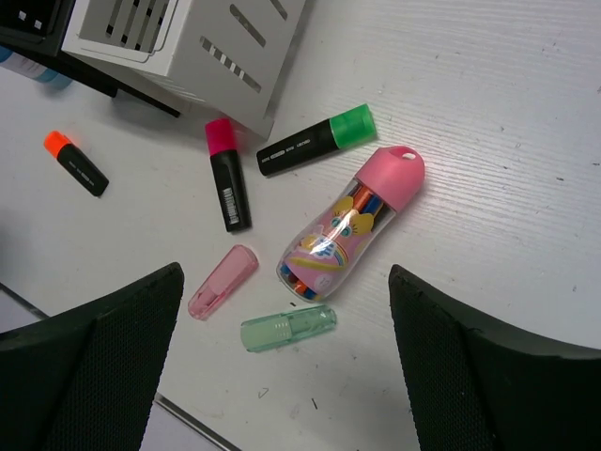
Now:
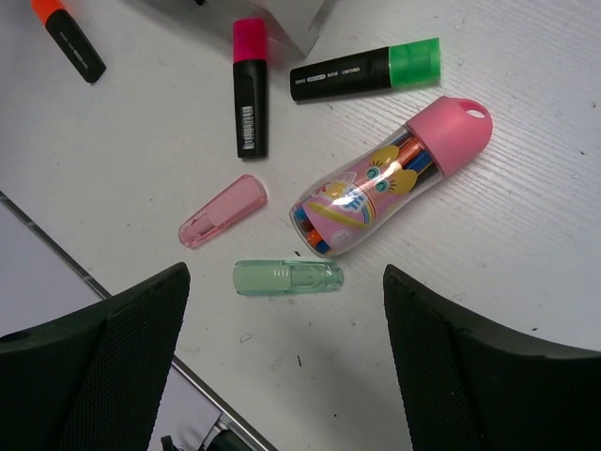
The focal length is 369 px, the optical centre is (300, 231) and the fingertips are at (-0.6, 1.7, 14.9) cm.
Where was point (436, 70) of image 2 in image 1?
[370, 128]
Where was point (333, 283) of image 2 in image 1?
[328, 323]
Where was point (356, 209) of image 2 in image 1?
[329, 255]
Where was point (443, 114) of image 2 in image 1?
[381, 162]
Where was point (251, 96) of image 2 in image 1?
[228, 179]
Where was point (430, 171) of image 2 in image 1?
[384, 210]
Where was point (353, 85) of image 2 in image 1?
[309, 153]
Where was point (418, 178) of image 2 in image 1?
[375, 218]
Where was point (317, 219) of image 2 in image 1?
[299, 270]
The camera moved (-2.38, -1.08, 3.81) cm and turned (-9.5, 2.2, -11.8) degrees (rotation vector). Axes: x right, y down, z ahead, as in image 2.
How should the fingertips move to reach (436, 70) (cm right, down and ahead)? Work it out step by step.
Match in image 1: (370, 128)
Lens distortion: small
Corrected for the turn = (370, 128) rotated by (9.5, -2.2, 11.8) degrees = (386, 76)
Shift in x = 386 − 436 = -50 px
Pixels from centre = 386 − 300 = 86 px
Depth = (focal length × move right − pixels from centre × move ahead) ÷ shift = (369 × (-2.38) − 86 × 3.81) ÷ (-50) = (-878.22 − 327.66) ÷ (-50) = -1205.88 ÷ (-50) = 24.1 cm
Right of the camera = (x − centre x) × depth ÷ focal length = (436 − 300) × 24.1 ÷ 369 = 8.9 cm
Down from the camera = (y − centre y) × depth ÷ focal length = (70 − 231) × 24.1 ÷ 369 = -10.5 cm
Offset = (right, down, depth) − fingertips = (8.9, -10.5, 24.1) − (-0.6, 1.7, 14.9) = (9.5, -12.2, 9.2) cm
Between the fingers? no
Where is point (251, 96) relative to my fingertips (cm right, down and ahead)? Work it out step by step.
Match in image 1: (228, 179)
Lens distortion: small
Corrected for the turn = (228, 179) rotated by (9.5, -2.2, 11.8) degrees = (229, 98)
Shift in x = 229 − 251 = -22 px
Pixels from centre = 229 − 300 = -71 px
Depth = (focal length × move right − pixels from centre × move ahead) ÷ shift = (369 × (-2.38) − (-71) × 3.81) ÷ (-22) = (-878.22 − (-270.51)) ÷ (-22) = -607.71 ÷ (-22) = 27.6 cm
Right of the camera = (x − centre x) × depth ÷ focal length = (251 − 300) × 27.6 ÷ 369 = -3.7 cm
Down from the camera = (y − centre y) × depth ÷ focal length = (96 − 231) × 27.6 ÷ 369 = -10.1 cm
Offset = (right, down, depth) − fingertips = (-3.7, -10.1, 27.6) − (-0.6, 1.7, 14.9) = (-3.1, -11.8, 12.7) cm
Between the fingers? no
